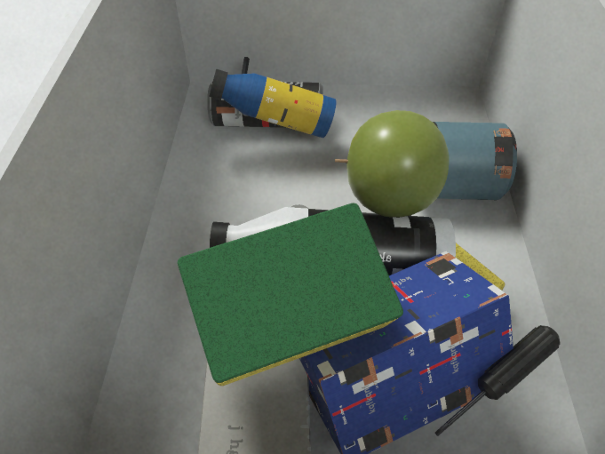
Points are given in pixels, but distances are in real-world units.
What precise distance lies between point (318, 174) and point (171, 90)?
0.200m

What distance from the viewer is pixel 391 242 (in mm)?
416

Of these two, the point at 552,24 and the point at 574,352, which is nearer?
the point at 574,352

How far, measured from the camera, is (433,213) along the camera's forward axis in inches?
22.09

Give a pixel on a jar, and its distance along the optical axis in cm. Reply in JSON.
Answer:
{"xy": [478, 160], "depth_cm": 51.6}

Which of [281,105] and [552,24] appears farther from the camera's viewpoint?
[281,105]

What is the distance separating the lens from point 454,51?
2.192 feet

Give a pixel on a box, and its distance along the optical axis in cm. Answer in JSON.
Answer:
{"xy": [411, 358], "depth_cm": 33.2}

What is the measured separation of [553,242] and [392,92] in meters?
0.311

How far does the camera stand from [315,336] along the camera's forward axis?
29.7 centimetres

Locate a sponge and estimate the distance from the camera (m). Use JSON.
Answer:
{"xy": [288, 292], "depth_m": 0.304}

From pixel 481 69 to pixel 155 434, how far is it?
57.0 centimetres

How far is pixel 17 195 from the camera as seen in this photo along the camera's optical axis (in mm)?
301

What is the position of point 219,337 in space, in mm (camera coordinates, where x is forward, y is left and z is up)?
(291, 46, -61)

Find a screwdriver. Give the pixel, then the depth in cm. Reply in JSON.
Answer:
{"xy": [513, 367], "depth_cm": 34.8}

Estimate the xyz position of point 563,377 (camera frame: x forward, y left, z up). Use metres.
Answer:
(0.445, -0.216, -0.124)

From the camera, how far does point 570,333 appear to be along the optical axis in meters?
0.437

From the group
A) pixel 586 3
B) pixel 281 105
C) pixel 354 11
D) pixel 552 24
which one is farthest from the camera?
pixel 354 11

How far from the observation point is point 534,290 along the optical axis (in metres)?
0.500

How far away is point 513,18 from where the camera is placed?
59.0 centimetres

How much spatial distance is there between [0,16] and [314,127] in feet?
1.964
